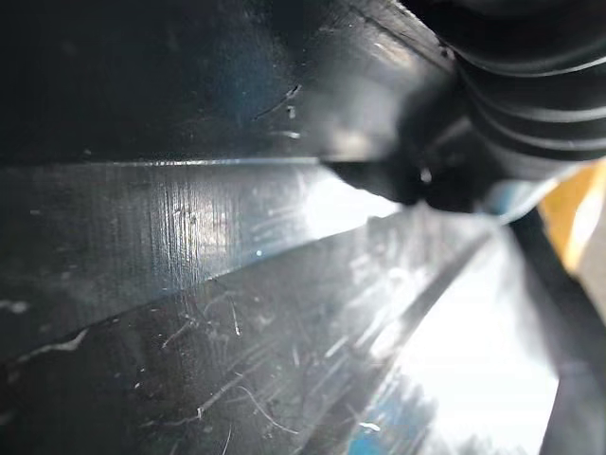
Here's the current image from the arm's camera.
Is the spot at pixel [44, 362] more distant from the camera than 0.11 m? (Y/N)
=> N
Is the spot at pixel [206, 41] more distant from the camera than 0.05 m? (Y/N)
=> Y
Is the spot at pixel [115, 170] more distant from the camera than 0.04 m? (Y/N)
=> Y
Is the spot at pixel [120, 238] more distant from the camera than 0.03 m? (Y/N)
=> Y
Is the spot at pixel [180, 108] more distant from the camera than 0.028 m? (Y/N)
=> Y
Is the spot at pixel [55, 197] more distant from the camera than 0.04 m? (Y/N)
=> Y
